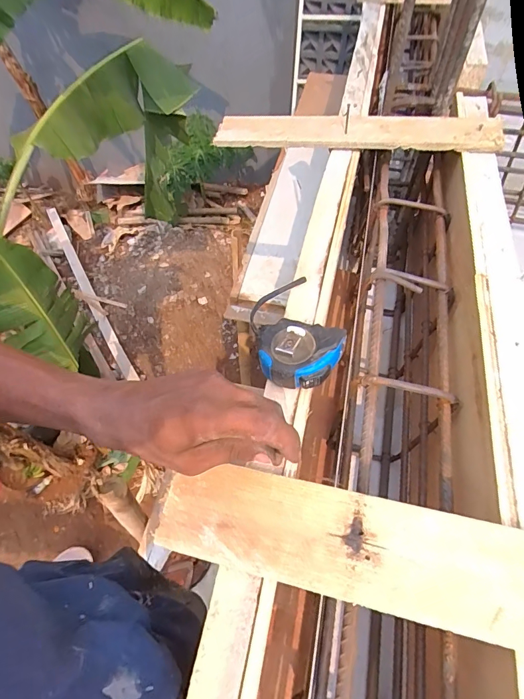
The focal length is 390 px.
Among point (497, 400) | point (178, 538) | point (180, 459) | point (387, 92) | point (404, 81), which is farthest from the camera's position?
point (404, 81)

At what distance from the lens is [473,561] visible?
11.06 inches

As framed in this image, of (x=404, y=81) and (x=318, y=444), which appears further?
(x=404, y=81)

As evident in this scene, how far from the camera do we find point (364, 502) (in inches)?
12.38

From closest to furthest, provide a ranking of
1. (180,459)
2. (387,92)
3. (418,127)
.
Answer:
(180,459)
(418,127)
(387,92)

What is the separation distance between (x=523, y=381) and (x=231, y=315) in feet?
3.647

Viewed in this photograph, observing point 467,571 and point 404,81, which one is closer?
point 467,571

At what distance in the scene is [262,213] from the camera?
193.2 cm

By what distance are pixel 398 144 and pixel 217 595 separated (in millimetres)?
618

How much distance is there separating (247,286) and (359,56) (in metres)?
0.994

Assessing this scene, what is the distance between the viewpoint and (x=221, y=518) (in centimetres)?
32.0

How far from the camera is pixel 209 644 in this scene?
28.4 centimetres

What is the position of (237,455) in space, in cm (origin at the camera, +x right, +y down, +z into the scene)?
(-1.7, 7.2, 26.6)

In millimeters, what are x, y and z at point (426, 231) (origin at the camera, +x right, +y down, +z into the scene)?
(280, -201, 671)

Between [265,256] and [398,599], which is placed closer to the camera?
[398,599]

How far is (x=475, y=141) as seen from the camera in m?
0.570

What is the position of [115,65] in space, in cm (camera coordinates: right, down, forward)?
(-68.5, -132.2, 183.0)

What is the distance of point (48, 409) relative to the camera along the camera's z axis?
279 mm

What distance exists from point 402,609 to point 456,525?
0.237ft

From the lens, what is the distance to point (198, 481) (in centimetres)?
33.8

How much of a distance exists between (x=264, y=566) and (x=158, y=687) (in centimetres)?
11.2

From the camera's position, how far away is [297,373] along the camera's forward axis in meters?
0.368

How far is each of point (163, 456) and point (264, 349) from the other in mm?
156
